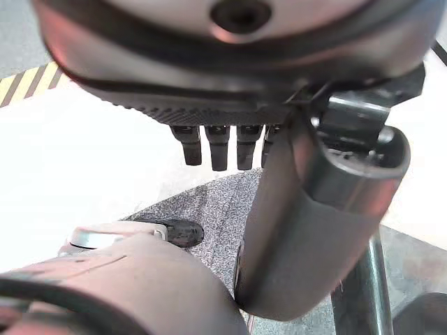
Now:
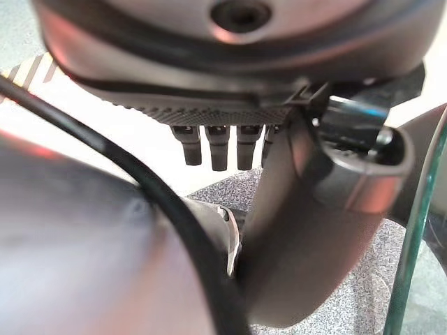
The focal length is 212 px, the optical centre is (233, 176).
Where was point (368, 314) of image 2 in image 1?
hidden
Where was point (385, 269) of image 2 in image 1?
hidden
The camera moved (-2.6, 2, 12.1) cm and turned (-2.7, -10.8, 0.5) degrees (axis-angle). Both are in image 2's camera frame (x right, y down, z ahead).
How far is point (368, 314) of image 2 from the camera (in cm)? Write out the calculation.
Match in image 1: hidden, so can't triangulate
Estimated depth ≈ 53.3 cm
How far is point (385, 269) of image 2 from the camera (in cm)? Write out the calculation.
Match in image 1: hidden, so can't triangulate
Estimated depth ≈ 55.5 cm
